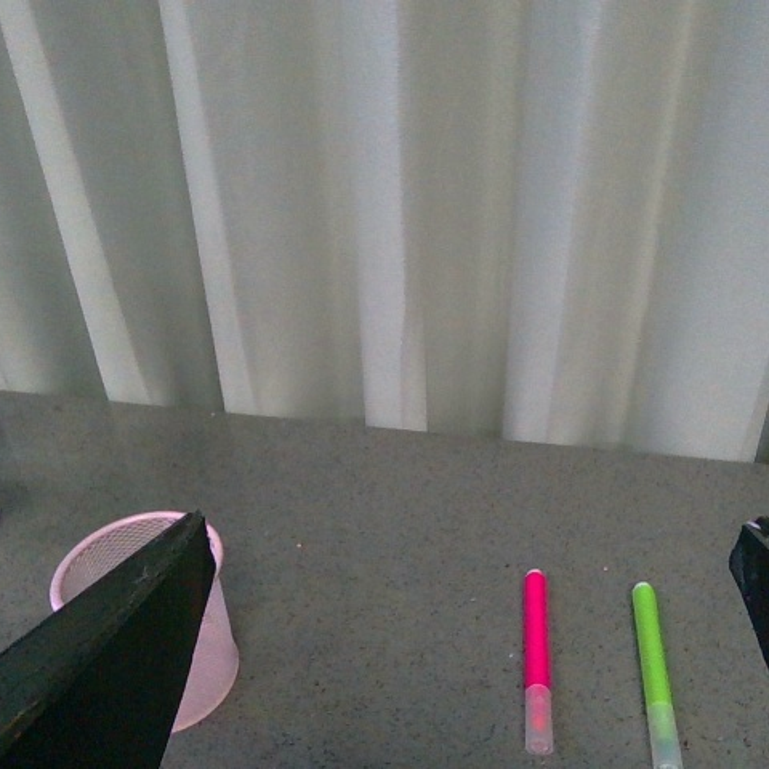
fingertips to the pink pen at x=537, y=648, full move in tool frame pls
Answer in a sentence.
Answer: In gripper coordinates, the offset from the fingertips to the pink pen at x=537, y=648 is 74 millimeters right, 279 millimeters down and 197 millimeters forward.
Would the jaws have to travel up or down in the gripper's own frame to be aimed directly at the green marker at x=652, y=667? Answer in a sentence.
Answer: For pointing at the green marker at x=652, y=667, the required vertical shift in the end effector's frame is down.
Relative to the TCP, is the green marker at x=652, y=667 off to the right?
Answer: Yes
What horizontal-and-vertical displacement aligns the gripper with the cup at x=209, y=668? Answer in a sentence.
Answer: In the plane perpendicular to the gripper's axis, the tool must move to align with the cup at x=209, y=668 by 127 millimeters left and 260 millimeters down.
